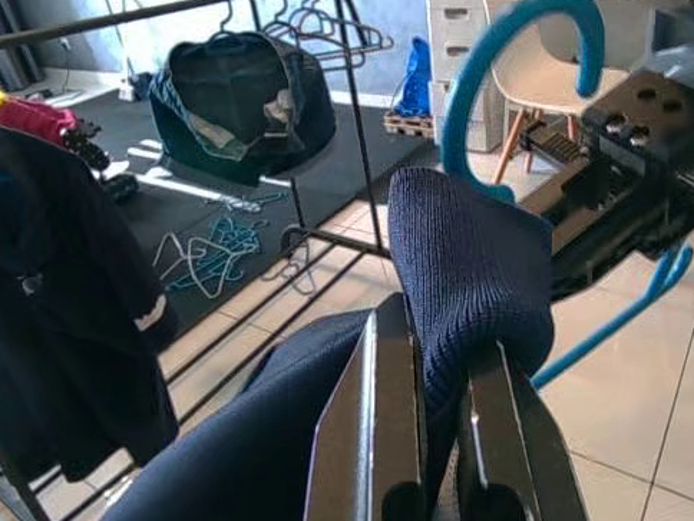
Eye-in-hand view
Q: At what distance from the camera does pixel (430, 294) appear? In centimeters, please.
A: 8.6cm
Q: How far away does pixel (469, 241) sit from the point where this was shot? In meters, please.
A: 0.095m
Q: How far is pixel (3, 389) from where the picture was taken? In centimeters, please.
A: 85.3cm
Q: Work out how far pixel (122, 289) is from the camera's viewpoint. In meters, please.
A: 0.868m
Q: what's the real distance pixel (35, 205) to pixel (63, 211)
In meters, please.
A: 0.035m
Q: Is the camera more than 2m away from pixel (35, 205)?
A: No
